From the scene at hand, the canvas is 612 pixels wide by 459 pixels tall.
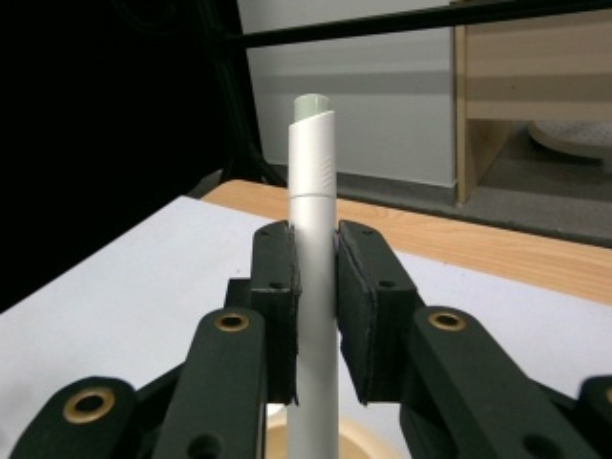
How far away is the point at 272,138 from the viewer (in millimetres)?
1785

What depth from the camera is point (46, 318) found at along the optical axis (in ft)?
1.43

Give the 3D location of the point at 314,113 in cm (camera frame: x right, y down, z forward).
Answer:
(0.2, -2.9, 10.4)

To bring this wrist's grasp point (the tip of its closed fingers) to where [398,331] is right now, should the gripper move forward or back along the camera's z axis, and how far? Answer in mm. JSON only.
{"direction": "back", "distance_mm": 36}

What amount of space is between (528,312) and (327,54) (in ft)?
4.38

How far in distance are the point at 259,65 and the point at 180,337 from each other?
1461 mm

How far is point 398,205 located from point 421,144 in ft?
0.77

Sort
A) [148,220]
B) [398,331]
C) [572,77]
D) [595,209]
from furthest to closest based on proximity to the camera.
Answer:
[595,209] > [572,77] > [148,220] > [398,331]

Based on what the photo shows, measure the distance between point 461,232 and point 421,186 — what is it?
1.17m

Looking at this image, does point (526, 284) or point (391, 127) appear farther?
point (391, 127)

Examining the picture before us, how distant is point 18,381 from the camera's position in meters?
0.37

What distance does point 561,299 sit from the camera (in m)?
0.34

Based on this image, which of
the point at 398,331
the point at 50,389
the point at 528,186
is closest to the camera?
the point at 398,331

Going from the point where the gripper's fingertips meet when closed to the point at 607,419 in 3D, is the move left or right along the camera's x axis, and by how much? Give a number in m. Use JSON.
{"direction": "right", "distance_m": 0.037}

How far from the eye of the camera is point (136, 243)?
528 mm

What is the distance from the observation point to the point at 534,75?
4.044ft

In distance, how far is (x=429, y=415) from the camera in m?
0.07

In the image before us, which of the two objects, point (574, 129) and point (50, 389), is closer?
point (50, 389)

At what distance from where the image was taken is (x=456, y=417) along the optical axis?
0.06 metres

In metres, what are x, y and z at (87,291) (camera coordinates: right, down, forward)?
(-0.253, 0.072, 0.462)

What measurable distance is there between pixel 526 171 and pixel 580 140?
0.20 meters

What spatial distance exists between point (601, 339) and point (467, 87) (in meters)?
1.19

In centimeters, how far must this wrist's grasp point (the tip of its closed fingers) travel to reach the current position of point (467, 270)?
30.5

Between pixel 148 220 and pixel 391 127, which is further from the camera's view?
pixel 391 127

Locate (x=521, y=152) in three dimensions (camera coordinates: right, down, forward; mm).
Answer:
(886, -321, 1782)

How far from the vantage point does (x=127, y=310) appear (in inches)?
16.63

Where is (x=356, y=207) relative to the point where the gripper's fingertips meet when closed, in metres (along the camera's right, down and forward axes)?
(0.063, -0.035, 0.427)
